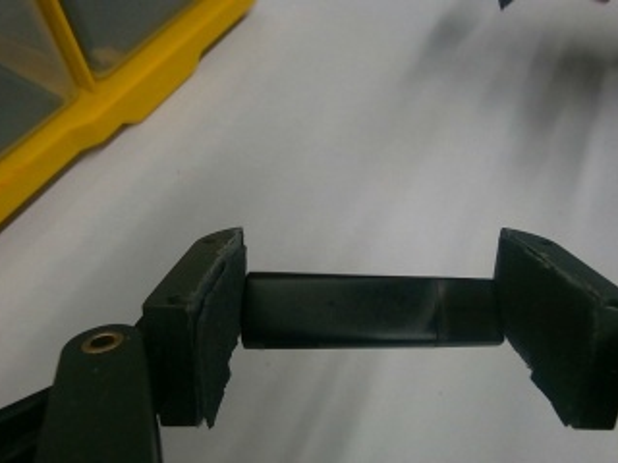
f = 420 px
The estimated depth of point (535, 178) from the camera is 0.229 meters.
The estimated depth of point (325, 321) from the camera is 0.082 meters.
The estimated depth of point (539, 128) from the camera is 0.250 meters.
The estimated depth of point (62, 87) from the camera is 0.187 meters.
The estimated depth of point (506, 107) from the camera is 0.258 meters.
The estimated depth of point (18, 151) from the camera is 0.180 meters.
